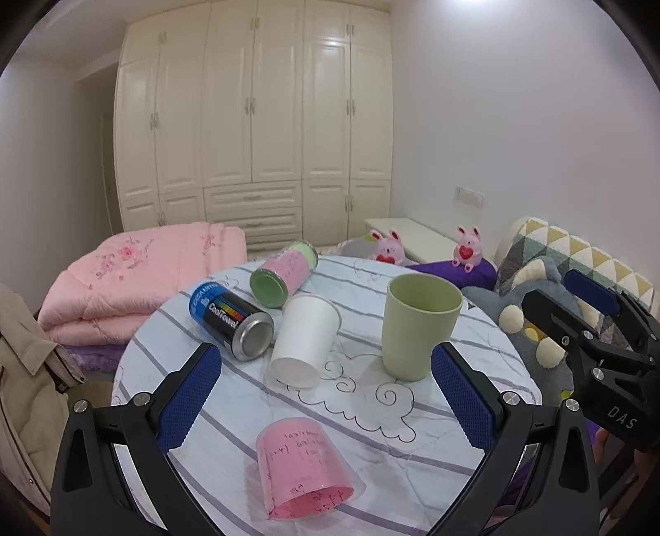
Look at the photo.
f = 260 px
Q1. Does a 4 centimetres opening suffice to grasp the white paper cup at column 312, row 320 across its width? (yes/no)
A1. no

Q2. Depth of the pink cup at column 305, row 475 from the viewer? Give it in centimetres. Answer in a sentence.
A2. The depth of the pink cup at column 305, row 475 is 11 centimetres.

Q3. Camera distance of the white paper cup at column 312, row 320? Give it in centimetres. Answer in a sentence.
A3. The range from the camera to the white paper cup at column 312, row 320 is 26 centimetres.

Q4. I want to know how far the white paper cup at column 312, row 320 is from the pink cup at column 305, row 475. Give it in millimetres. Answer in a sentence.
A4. distance from the white paper cup at column 312, row 320 to the pink cup at column 305, row 475 is roughly 166 millimetres

